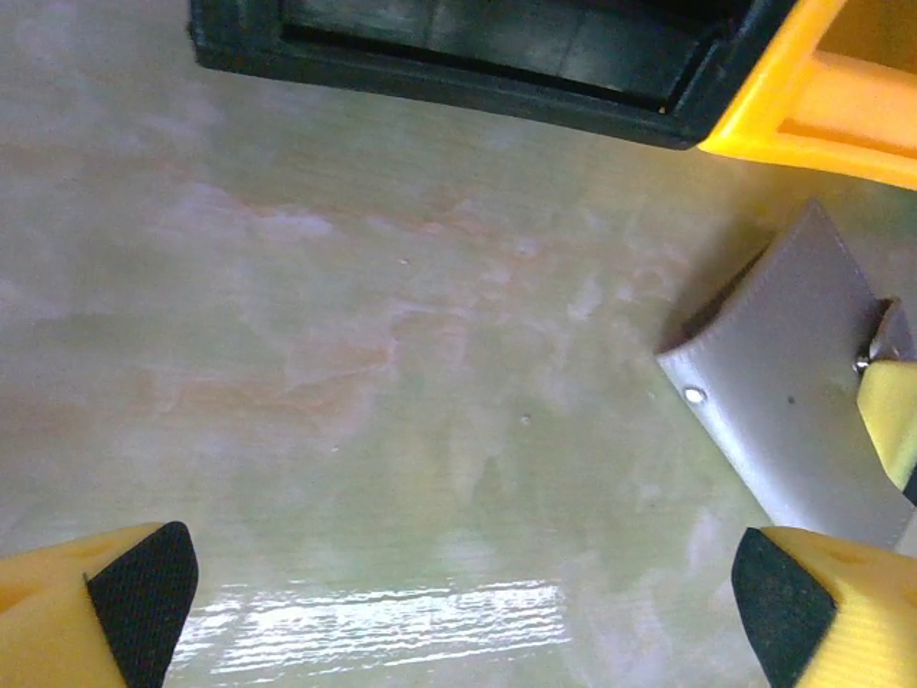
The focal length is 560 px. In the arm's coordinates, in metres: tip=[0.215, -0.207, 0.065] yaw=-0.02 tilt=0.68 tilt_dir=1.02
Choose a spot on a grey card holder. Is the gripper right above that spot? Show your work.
Grey card holder: at (765, 364)
Going straight down, the gripper lands at: (387, 471)
Gap right in the image ≈ 0.113 m
Gap up in the image ≈ 0.028 m
Image right, in the arm's axes = (cos(yaw), sin(yaw)) = (cos(-0.02), sin(-0.02)) = (1.000, -0.020)
Image up, in the arm's axes = (-sin(yaw), cos(yaw)) = (0.020, 1.000)
Move = gap right × image right + gap up × image up = 0.113 × (1.000, -0.020) + 0.028 × (0.020, 1.000) = (0.114, 0.026) m
Goal = tip + move = (0.215, -0.207) + (0.114, 0.026) = (0.329, -0.181) m
Length of the move = √(0.114² + 0.026²) = 0.117 m
Lined up (within 0.02 m)? 0.117 ≥ 0.02, so no
